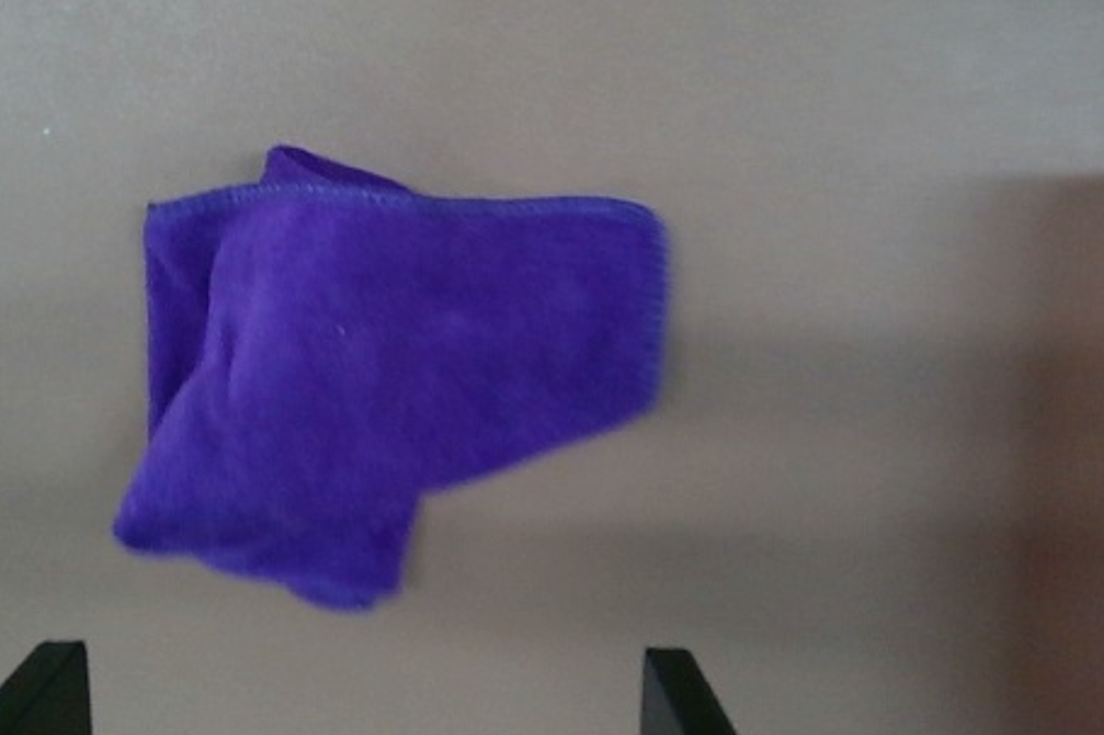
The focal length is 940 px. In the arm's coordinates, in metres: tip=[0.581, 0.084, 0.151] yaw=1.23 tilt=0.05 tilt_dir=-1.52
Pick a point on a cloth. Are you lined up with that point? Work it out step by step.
Cloth: pixel (370, 345)
Going straight down, the gripper lands at: (417, 460)
Error right in the picture ≈ -0.013 m
Error up in the picture ≈ 0.039 m
Picture right, in the arm's axes = (cos(yaw), sin(yaw)) = (cos(1.23), sin(1.23)) = (0.334, 0.942)
Picture up, in the arm's axes = (-sin(yaw), cos(yaw)) = (-0.942, 0.334)
Move = error right × picture right + error up × picture up = -0.013 × (0.334, 0.942) + 0.039 × (-0.942, 0.334) = (-0.041, 0.001) m
Target = tip + move = (0.581, 0.084) + (-0.041, 0.001) = (0.540, 0.085) m
Distance to move = √((-0.041)² + 0.001²) = 0.041 m
Lined up (within 0.02 m)? 0.041 ≥ 0.02, so no
